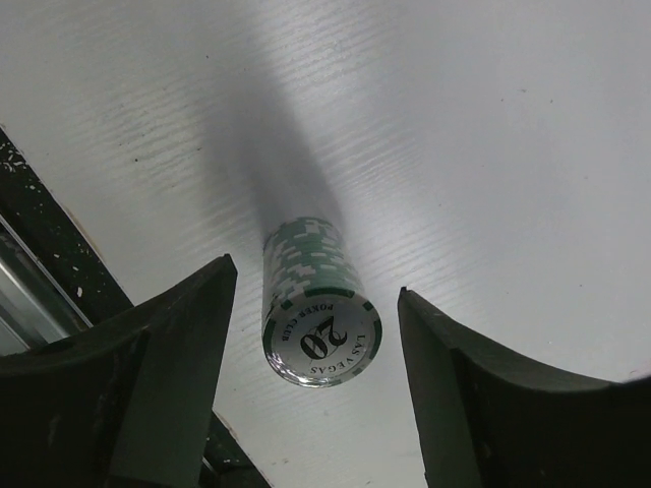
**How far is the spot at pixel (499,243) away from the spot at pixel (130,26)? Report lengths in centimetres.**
Around 19.1 cm, point to point.

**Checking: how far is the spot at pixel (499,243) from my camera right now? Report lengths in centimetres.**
I'd estimate 20.5 cm.

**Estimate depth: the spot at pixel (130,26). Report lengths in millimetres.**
I'd say 149 mm.

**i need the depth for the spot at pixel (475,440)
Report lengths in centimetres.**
It's 7.6 cm away.

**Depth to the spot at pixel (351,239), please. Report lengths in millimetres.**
It's about 193 mm away.

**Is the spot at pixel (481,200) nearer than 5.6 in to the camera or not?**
no

